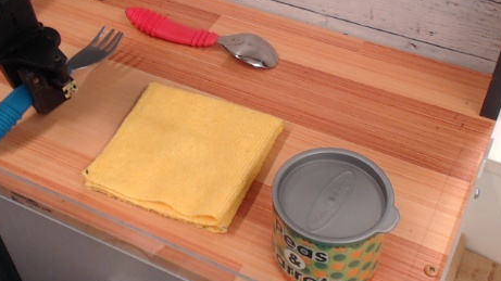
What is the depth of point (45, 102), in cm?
45.5
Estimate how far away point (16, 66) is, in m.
0.474
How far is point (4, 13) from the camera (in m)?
0.407
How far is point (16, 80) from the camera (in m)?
0.480
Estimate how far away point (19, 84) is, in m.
0.484
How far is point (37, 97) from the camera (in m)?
0.446
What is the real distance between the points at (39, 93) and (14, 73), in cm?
4.5
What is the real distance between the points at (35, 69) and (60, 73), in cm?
2.1
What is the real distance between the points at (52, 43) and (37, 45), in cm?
1.0
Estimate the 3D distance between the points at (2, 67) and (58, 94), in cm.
4.2
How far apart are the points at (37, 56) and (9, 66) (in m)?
0.062
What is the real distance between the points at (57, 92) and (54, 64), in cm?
6.0
